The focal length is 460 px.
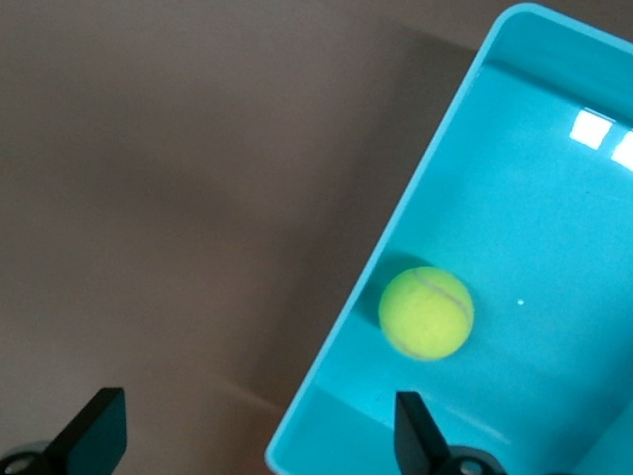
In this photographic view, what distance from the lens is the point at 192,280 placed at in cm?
39.5

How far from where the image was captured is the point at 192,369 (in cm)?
41.6

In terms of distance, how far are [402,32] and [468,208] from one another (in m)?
0.133

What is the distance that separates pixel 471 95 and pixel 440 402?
0.241 meters

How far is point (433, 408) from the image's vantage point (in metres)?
0.385

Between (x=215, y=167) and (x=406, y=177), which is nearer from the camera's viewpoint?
(x=406, y=177)

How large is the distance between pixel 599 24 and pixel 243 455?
17.35 inches

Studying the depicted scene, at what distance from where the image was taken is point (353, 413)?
1.293 feet

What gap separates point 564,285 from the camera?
0.341 m

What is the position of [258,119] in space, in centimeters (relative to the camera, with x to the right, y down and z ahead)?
(-4.5, -9.1, 35.1)

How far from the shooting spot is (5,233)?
16.53 inches

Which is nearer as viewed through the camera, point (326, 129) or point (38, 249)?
point (326, 129)

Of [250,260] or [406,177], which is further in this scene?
[250,260]

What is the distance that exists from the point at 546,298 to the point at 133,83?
359mm

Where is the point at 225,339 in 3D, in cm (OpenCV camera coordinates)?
(-8.0, 9.0, 40.2)

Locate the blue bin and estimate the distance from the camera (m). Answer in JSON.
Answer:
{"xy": [577, 233], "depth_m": 0.331}

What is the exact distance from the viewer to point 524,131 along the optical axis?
1.055 ft

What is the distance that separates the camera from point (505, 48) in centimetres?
28.4
